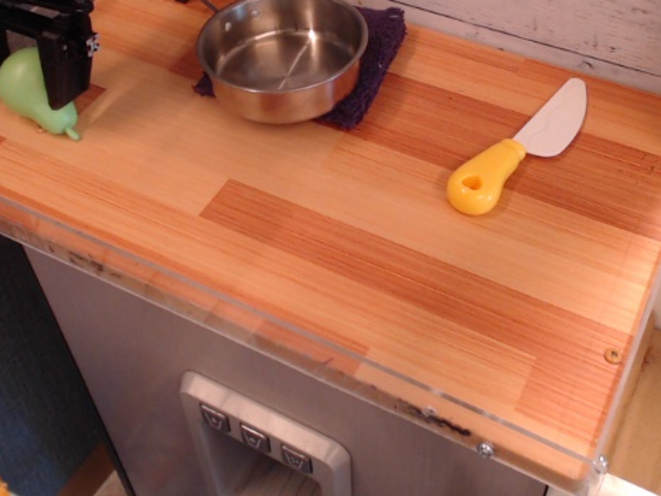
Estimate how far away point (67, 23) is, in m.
0.45
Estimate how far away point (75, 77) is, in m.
0.48
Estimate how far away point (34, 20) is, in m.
0.46
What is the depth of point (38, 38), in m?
0.45
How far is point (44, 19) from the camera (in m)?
0.47
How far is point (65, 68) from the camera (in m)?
0.46
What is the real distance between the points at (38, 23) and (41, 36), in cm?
1.5
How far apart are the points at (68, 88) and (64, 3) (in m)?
0.06
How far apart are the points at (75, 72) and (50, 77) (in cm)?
2.0
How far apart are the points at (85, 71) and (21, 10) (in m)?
0.05
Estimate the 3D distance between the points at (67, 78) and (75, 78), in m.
0.007
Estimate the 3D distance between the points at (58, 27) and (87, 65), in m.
0.04
